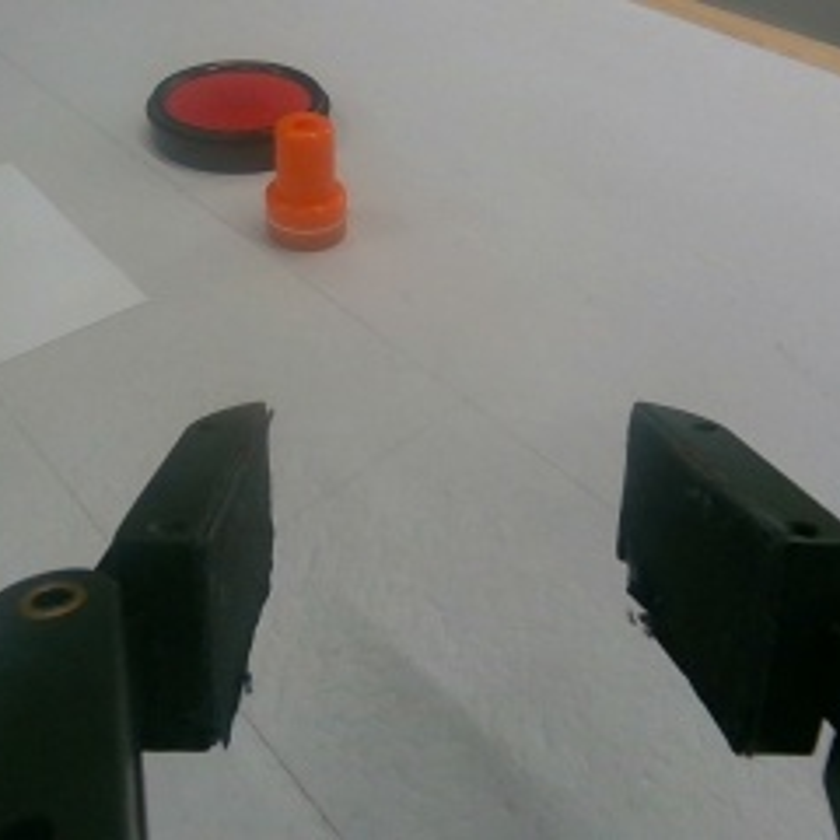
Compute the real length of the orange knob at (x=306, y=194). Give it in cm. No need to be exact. 4
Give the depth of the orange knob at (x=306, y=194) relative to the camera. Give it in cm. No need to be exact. 23
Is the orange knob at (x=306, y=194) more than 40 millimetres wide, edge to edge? No.
